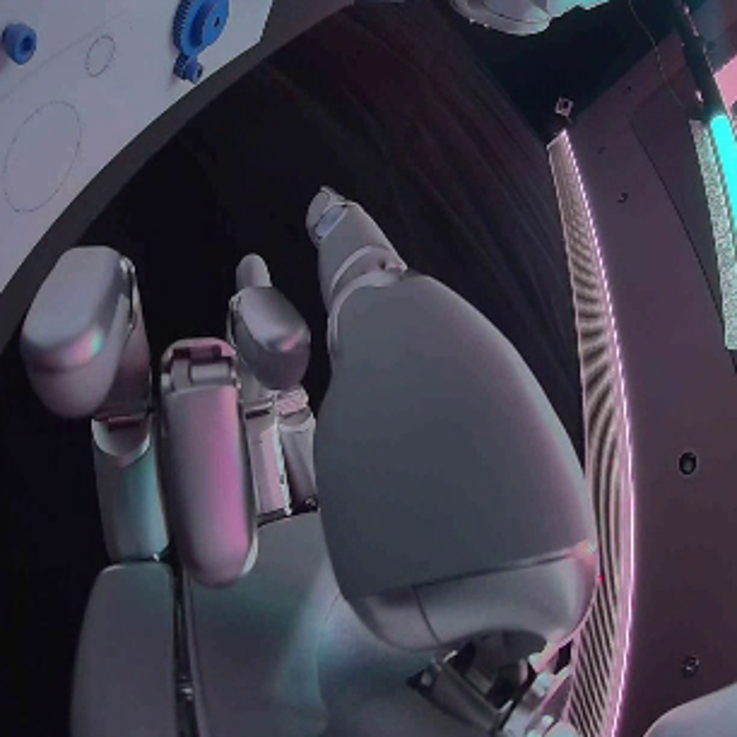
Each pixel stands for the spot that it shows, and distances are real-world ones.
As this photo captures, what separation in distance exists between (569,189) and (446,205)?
1.73 metres

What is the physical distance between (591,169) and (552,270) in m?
0.98

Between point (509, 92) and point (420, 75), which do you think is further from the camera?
point (509, 92)

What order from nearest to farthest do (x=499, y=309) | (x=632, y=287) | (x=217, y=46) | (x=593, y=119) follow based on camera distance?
(x=217, y=46)
(x=499, y=309)
(x=632, y=287)
(x=593, y=119)

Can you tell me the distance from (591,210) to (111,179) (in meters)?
2.58

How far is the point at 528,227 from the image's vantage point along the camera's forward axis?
161.1cm

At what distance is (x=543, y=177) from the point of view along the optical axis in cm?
207.3

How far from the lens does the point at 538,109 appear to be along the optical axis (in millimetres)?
2139

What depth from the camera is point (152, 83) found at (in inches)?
7.22

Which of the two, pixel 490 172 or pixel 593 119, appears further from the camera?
pixel 593 119

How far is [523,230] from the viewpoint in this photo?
1553 mm

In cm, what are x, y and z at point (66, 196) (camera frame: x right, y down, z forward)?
(-22.6, -9.6, 16.0)

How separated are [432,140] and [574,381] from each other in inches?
50.36

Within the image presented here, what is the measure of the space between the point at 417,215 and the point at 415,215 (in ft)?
0.04

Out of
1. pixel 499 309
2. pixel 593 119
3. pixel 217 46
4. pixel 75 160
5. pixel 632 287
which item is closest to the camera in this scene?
pixel 75 160

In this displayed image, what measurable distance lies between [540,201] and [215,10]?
2.24m

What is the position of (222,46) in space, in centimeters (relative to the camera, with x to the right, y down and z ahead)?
(-15.5, -27.3, 25.2)

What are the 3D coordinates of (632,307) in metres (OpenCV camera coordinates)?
(1.497, -0.230, 1.479)

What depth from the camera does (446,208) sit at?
1114mm

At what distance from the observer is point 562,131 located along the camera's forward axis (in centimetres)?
225.8

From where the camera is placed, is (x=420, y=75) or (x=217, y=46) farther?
(x=420, y=75)

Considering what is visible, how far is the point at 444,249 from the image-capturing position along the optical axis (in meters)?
1.05

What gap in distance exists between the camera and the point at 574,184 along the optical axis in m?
2.06
